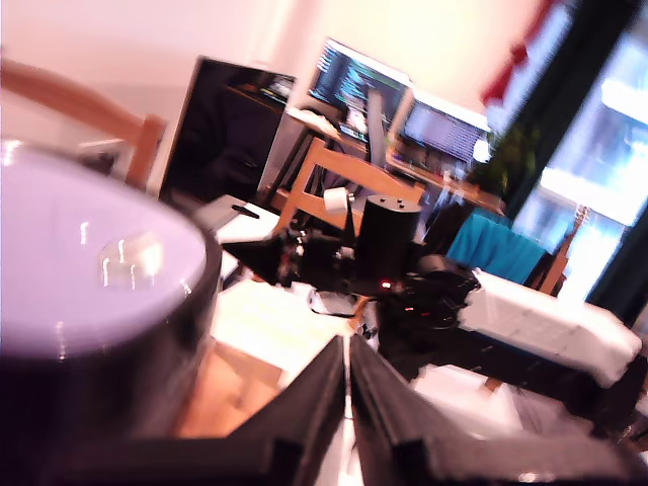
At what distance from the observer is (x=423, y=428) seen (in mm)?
80

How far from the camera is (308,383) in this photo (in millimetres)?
99

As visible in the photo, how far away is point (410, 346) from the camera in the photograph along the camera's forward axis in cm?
41.7

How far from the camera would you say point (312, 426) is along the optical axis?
0.082 metres

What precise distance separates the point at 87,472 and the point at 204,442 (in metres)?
0.013

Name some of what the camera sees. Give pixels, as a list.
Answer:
- lid (91,263)
- round metal button (129,257)

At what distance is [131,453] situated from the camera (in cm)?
5.7

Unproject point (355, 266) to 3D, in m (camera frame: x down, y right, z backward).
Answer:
(0.023, 0.025, -0.409)

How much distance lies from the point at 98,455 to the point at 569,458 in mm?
56

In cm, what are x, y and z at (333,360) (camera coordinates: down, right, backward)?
(2.9, 0.1, -11.1)

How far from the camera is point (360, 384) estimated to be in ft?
0.335

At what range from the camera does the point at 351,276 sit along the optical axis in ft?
1.347

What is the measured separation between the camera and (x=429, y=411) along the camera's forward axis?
87 millimetres
